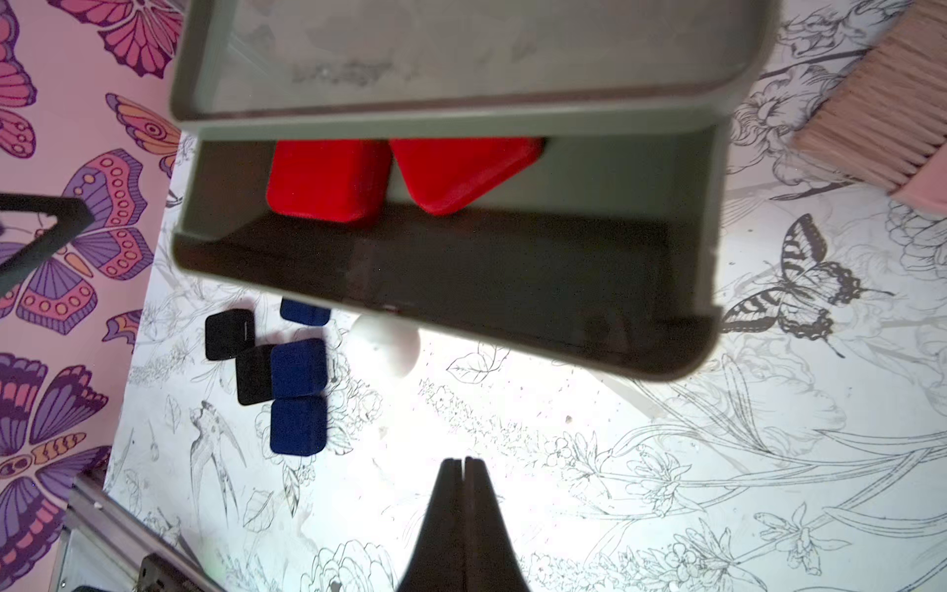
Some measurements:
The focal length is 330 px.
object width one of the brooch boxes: 0.06 m.
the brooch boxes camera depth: 0.35 m.
